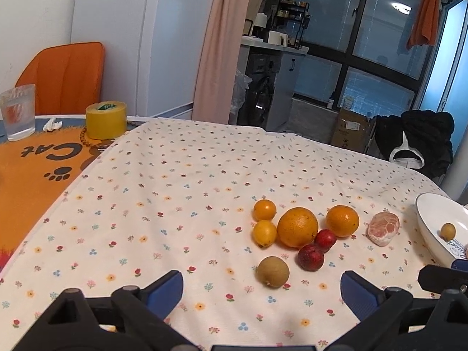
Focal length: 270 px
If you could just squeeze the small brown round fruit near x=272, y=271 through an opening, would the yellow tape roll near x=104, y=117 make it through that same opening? No.
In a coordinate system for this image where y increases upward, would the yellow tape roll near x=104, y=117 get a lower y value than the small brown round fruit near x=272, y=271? No.
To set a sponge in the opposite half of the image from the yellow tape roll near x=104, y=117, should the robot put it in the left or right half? Right.
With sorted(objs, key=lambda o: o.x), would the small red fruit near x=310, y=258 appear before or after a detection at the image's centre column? After.
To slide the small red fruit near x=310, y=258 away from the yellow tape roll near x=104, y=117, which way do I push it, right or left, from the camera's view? Right.
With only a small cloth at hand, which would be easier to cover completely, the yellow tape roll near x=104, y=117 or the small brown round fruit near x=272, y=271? The small brown round fruit.
